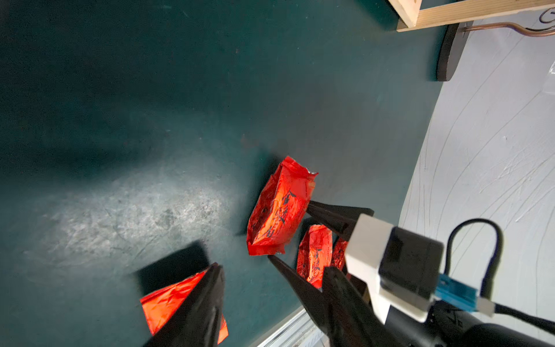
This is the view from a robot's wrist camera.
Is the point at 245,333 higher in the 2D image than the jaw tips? No
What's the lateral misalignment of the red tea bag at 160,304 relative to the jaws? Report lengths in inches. 3.2 left
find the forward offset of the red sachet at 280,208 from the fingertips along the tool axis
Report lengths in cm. 8.4
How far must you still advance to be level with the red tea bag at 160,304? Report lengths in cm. 2.1
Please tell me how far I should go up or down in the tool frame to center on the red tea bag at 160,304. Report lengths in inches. 2.3 down
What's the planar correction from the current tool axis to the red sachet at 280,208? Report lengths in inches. 0.2 right / 1.0 down
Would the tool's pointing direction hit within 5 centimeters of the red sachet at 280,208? Yes
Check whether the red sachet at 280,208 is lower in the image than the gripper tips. No
